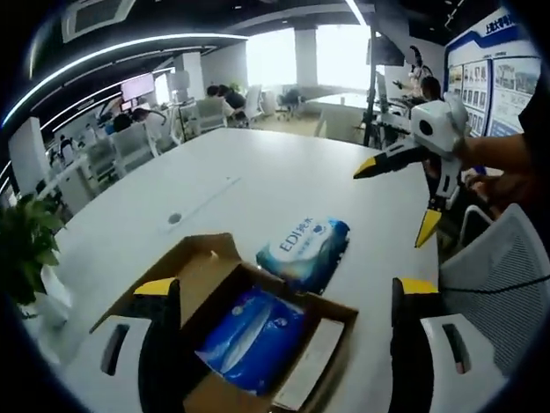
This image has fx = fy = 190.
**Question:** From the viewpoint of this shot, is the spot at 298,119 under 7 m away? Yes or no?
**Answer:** Yes

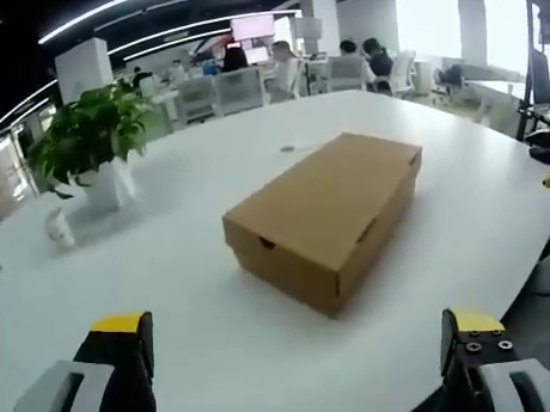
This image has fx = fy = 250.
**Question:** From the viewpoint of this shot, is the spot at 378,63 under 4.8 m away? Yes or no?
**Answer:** Yes

